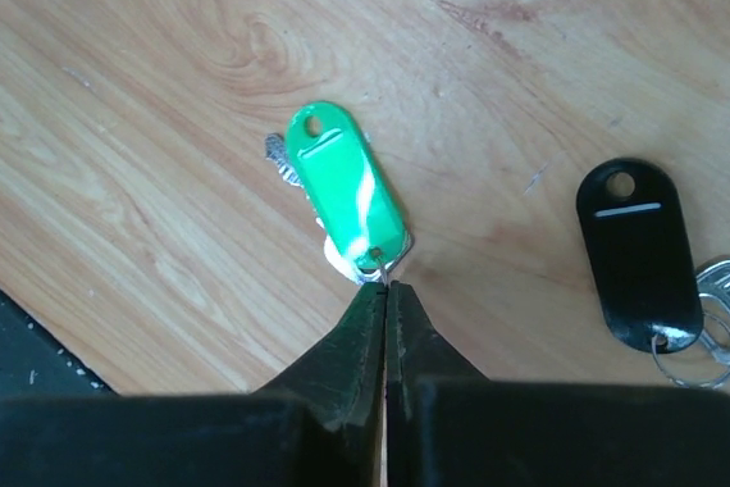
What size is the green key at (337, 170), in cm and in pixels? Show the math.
Actual span ≈ 5.0 cm
Endpoints: (304, 106), (387, 268)
Span in pixels = √((387 − 304)² + (268 − 106)²) = 182 px
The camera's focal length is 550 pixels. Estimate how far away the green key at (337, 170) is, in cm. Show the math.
Distance from the camera = focal length × actual span / span in pixels = 550 × 5.0 / 182 = 15.1 cm
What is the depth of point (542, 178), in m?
0.134
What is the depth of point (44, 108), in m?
0.199
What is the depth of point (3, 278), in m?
0.242
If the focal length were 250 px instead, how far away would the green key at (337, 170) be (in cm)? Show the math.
Distance from the camera = focal length × actual span / span in pixels = 250 × 5.0 / 182 = 6.9 cm
